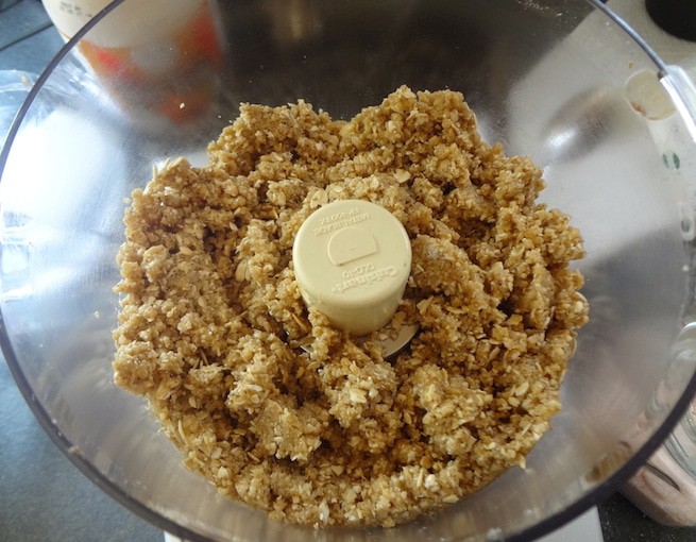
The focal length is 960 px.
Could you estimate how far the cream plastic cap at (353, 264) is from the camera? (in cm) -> 33.2 centimetres
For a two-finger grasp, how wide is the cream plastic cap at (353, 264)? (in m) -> 0.041 metres
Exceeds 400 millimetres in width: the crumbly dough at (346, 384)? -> no
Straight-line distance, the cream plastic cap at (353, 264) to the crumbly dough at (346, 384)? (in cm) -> 4.2 centimetres
